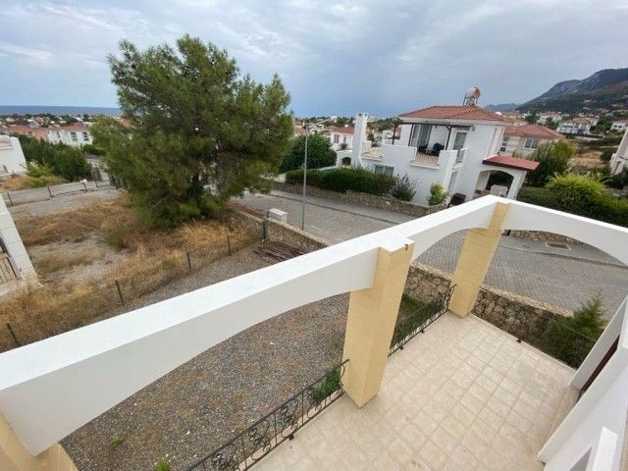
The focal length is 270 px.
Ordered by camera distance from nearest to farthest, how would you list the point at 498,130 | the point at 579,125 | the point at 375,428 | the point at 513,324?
the point at 375,428 → the point at 513,324 → the point at 498,130 → the point at 579,125

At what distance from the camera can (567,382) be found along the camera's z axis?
6043mm

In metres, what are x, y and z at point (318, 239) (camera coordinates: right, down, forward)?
(0.20, 0.20, 12.01)

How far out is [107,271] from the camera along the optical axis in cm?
1077

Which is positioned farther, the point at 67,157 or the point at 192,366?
the point at 67,157

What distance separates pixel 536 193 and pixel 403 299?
11.9 meters

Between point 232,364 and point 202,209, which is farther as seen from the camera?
point 202,209

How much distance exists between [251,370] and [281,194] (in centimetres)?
1784

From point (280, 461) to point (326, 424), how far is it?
3.24 feet

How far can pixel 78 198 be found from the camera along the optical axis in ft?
71.4

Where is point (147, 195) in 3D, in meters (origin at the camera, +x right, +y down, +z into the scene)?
(-7.89, -1.89, 12.80)

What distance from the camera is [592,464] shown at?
2.43m

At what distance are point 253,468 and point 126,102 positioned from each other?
13829 millimetres

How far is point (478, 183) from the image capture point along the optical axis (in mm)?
20438

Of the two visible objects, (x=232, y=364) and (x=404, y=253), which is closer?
(x=404, y=253)

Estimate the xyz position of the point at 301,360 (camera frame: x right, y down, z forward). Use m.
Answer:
(-0.32, 3.29, 7.09)

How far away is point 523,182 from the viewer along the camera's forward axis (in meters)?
18.5

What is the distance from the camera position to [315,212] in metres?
18.2

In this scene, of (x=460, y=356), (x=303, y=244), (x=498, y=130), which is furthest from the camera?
(x=498, y=130)

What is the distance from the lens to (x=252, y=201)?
2062cm

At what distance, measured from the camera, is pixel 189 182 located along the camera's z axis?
13273 millimetres

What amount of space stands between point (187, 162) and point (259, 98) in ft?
14.7

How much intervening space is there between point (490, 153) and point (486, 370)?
1682 centimetres
